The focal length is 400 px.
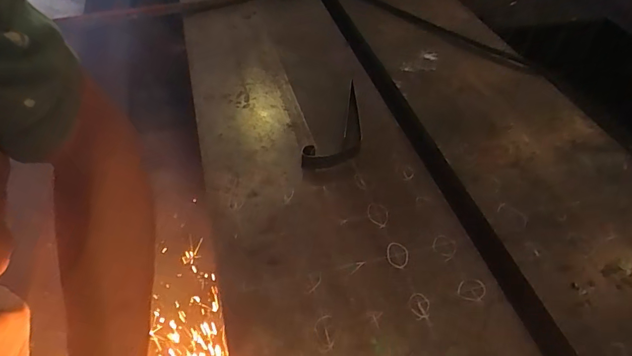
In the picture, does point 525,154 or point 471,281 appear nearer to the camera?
point 471,281

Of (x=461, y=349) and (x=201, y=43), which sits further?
(x=201, y=43)

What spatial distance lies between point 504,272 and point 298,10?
2.839 feet

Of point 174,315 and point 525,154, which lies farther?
point 174,315

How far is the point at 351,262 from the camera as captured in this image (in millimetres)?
606

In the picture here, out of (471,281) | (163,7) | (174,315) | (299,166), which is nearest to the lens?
(471,281)

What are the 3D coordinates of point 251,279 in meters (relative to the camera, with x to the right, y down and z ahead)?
(-0.094, 0.148, 0.584)

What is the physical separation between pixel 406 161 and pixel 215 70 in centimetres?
47.8

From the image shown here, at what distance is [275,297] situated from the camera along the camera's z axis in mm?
568

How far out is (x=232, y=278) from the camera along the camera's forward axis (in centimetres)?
58.6

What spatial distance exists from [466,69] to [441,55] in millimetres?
73

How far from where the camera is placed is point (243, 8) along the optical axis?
1.15 meters

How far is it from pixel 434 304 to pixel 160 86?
1.12 m

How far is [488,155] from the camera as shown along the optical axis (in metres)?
0.78

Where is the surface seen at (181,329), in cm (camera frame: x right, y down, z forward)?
(-30.0, 33.7, 88.9)

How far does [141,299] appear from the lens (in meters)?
0.29

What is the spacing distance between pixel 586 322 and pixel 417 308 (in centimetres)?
24.1

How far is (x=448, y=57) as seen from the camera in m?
1.02

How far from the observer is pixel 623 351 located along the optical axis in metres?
0.54

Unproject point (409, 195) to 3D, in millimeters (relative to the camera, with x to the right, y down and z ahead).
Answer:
(164, 31, 698)

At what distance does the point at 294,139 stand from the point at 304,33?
398 mm

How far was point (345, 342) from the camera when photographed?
1.738 feet

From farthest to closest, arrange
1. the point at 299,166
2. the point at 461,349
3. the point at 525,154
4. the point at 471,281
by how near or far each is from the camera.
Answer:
the point at 525,154, the point at 299,166, the point at 471,281, the point at 461,349
